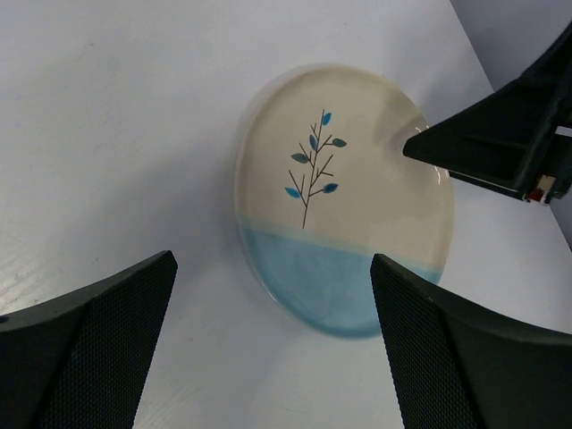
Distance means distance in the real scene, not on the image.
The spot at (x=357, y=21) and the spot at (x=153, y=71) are 17.3 cm apart.
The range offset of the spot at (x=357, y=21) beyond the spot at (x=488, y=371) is 21.9 cm.
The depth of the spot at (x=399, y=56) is 30.2 cm.
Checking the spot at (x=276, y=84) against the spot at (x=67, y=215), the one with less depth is the spot at (x=67, y=215).
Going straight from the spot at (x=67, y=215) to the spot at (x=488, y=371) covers 19.1 cm.
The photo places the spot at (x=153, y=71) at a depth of 20.4 cm.
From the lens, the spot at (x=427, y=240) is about 29.4 cm away.
